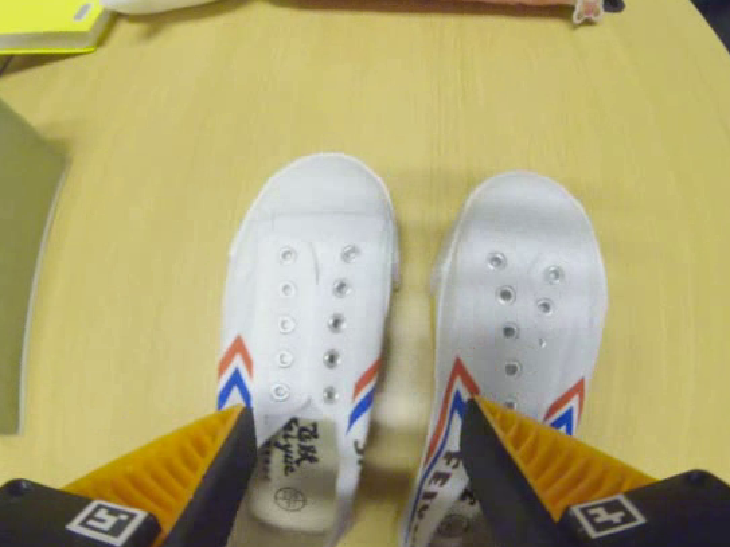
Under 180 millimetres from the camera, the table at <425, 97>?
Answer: No.
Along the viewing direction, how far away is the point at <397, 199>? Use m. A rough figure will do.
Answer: Approximately 0.25 metres.
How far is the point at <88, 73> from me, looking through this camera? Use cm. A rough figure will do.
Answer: Approximately 32 centimetres.
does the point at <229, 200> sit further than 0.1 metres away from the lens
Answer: Yes.
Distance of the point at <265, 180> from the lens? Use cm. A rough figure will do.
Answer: Approximately 26 centimetres.
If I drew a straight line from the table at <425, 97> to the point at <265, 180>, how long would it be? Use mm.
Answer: Approximately 127 millimetres.
